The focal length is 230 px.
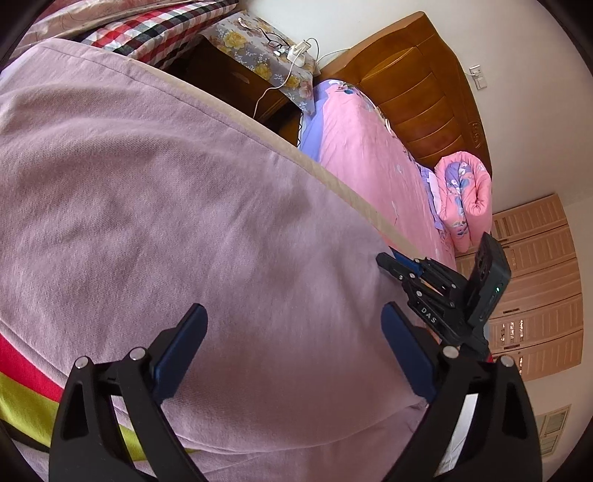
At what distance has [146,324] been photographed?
0.098m

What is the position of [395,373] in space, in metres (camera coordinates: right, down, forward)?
(0.121, 0.159, 0.229)

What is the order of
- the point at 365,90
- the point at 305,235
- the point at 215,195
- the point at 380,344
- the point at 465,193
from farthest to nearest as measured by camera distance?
the point at 465,193
the point at 365,90
the point at 380,344
the point at 305,235
the point at 215,195

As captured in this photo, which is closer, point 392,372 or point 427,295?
point 427,295

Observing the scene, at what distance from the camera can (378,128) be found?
2.858 ft

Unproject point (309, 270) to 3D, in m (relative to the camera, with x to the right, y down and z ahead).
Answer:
(0.011, 0.022, 0.187)

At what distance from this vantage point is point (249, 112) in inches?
36.11

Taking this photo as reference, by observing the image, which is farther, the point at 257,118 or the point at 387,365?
the point at 257,118

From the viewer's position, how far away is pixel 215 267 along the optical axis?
0.447 ft

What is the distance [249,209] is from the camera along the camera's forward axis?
0.166 meters

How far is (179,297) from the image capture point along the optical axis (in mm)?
115

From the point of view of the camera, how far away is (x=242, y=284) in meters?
0.146

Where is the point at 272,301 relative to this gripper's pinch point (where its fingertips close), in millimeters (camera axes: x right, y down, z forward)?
(-16, 6, 27)

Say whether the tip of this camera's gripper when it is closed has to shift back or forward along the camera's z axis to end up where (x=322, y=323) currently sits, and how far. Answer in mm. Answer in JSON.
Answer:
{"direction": "forward", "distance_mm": 49}

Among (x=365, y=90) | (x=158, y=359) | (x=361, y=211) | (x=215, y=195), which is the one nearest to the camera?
(x=158, y=359)

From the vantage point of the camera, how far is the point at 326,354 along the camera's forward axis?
0.571ft

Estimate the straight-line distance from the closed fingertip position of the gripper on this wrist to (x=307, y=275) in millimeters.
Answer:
55

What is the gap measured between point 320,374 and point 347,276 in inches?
3.73

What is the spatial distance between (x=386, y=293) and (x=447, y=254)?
4.850 ft

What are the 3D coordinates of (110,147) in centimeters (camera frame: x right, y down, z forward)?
(-11.6, -6.0, 9.9)

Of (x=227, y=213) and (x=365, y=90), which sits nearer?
(x=227, y=213)

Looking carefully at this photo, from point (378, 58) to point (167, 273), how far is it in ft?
4.065

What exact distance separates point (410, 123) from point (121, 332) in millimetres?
1439

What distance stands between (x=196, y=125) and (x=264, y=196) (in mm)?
85

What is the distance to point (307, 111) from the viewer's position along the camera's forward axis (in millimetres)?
823

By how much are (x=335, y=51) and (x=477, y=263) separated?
4.101 feet

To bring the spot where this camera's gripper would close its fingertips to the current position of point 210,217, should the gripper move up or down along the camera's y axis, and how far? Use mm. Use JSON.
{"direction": "up", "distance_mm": 51}
